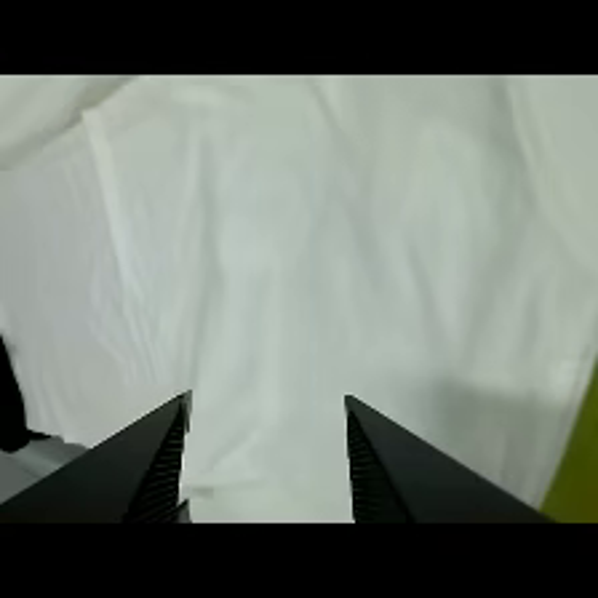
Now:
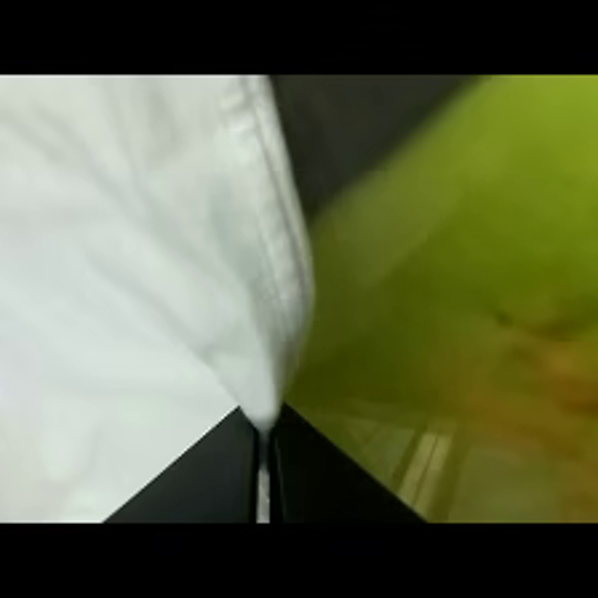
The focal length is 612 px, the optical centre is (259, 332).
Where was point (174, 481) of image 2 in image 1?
on the gripper
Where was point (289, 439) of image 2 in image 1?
on the gripper
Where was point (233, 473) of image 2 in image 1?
on the gripper
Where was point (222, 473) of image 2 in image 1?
on the gripper
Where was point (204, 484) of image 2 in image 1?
on the gripper
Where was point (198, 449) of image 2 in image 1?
on the gripper
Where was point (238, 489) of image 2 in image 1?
on the gripper
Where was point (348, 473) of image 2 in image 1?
on the gripper
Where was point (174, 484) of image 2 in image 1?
on the gripper
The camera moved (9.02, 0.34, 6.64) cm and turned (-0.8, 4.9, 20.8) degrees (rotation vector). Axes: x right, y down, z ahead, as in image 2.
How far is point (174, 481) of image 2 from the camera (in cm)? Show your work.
Match in image 1: it moves with the camera, so can't triangulate
Depth by eye ≈ 13.6 cm
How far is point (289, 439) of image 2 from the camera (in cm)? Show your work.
Match in image 1: it moves with the camera, so can't triangulate
Depth by eye ≈ 16.1 cm
